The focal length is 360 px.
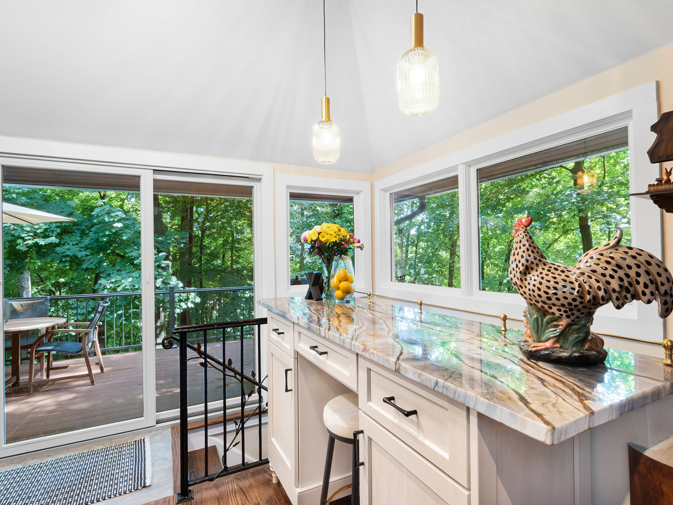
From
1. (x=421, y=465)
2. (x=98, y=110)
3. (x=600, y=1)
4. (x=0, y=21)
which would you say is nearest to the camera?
(x=421, y=465)

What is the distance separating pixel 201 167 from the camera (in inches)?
109

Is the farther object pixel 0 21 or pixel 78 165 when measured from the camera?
pixel 78 165

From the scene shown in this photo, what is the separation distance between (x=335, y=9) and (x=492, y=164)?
138 cm

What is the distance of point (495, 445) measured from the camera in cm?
71

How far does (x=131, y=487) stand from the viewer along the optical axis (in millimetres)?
2074

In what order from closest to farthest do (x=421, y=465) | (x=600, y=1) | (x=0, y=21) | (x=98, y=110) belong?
1. (x=421, y=465)
2. (x=600, y=1)
3. (x=0, y=21)
4. (x=98, y=110)

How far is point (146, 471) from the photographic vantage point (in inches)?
87.1

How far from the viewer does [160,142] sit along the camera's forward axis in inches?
103

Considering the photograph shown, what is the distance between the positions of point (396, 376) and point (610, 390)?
1.56ft

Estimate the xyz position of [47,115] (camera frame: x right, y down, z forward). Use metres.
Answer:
(-1.78, -0.84, 2.30)

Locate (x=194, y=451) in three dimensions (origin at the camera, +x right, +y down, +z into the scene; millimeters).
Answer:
(-974, 1374, 2544)

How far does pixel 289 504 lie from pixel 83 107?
261cm

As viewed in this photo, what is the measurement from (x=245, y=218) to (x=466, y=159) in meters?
1.79

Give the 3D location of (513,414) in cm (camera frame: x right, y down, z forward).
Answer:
(30, 28, 60)

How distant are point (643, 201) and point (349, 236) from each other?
1.42m

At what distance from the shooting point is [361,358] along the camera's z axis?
1.13 metres

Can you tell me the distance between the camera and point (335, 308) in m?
1.86

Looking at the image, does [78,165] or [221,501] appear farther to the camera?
[78,165]

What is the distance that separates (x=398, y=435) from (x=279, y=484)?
1.42 meters

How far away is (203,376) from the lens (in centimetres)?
300

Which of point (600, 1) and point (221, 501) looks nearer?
point (600, 1)

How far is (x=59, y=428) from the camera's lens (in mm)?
2523
